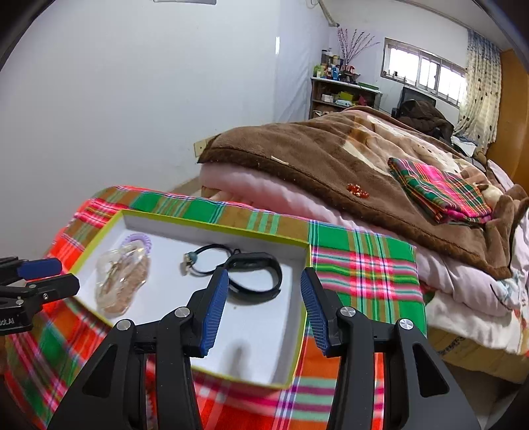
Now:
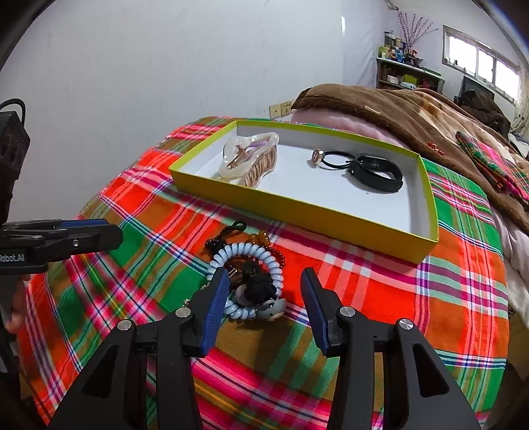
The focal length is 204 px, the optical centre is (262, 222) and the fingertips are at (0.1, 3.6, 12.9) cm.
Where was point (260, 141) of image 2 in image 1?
[130, 254]
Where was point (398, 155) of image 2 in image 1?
[282, 246]
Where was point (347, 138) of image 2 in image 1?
[223, 232]
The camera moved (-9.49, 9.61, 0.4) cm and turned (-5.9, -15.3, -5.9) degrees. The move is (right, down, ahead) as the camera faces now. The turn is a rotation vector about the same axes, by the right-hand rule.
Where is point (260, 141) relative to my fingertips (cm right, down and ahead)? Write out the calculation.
In image 1: (130, 254)
Lens distortion: too large to triangulate
Estimated depth ~ 23.0 cm
Right of the camera ~ -0.3 cm
Down from the camera ~ -9.6 cm
From the fingertips = (right, down, depth) - fingertips = (-0.3, -9.6, 23.0) - (0.1, 3.6, 12.9) = (-0.4, -13.2, 10.1) cm
Between the fingers? no
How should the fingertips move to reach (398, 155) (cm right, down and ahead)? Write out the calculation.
In image 1: (282, 246)
Lens distortion: too large to triangulate
Estimated depth ~ 21.1 cm
Right of the camera ~ 17.5 cm
Down from the camera ~ -8.6 cm
From the fingertips = (right, down, depth) - fingertips = (17.5, -8.6, 21.1) - (0.1, 3.6, 12.9) = (17.4, -12.2, 8.2) cm
Between the fingers? no
